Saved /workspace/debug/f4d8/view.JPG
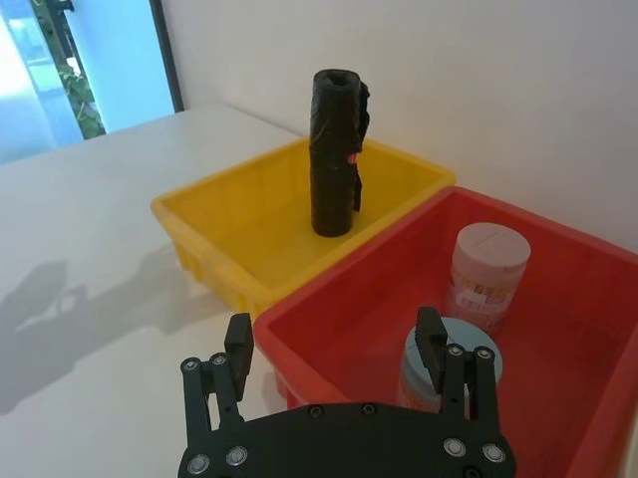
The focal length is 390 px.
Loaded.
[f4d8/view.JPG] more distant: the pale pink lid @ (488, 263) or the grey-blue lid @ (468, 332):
the pale pink lid
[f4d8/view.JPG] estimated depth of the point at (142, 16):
32.0 inches
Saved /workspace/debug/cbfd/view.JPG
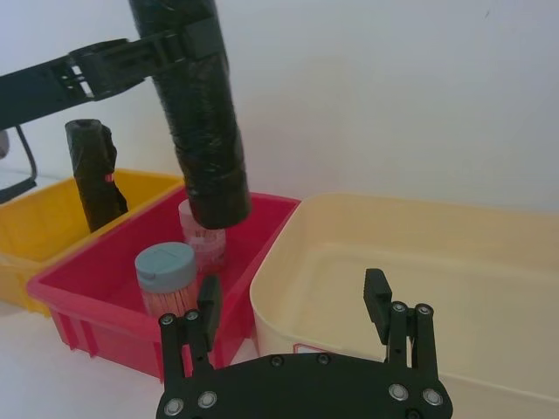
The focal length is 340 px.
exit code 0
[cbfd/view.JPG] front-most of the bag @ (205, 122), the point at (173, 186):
the bag @ (205, 122)
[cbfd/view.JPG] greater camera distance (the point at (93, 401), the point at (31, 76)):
the point at (93, 401)
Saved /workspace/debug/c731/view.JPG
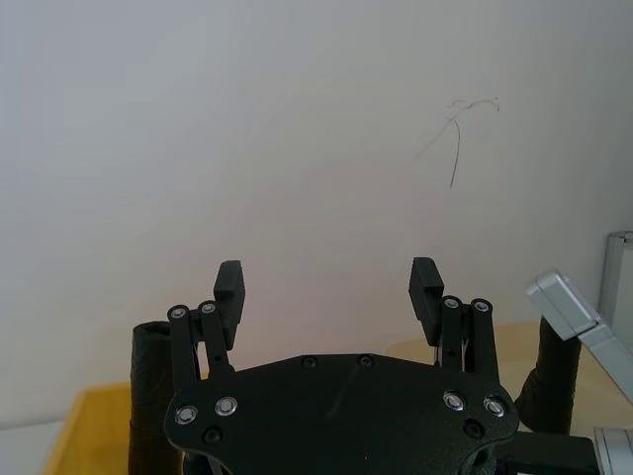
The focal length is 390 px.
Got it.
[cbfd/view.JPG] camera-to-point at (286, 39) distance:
17.5 inches
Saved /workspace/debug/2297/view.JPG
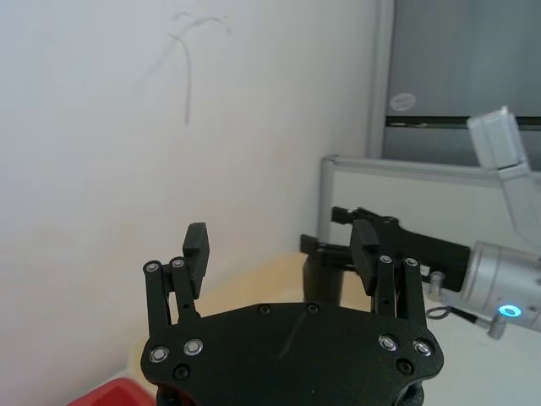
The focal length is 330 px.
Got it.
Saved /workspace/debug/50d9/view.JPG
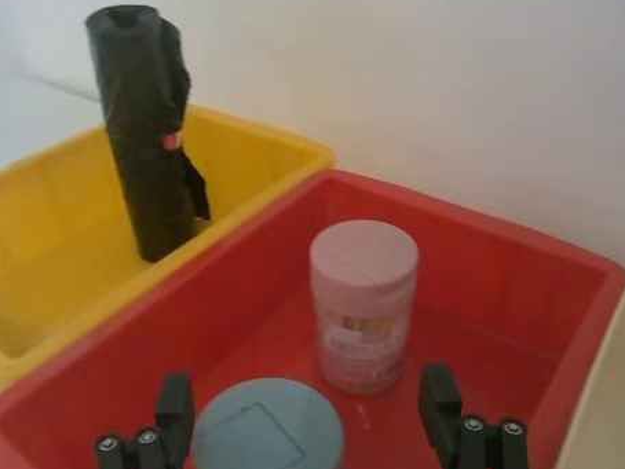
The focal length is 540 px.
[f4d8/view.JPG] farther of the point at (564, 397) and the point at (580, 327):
the point at (580, 327)
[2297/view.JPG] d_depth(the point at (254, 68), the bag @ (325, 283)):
7.6 inches
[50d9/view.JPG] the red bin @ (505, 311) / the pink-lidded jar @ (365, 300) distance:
4.0 inches
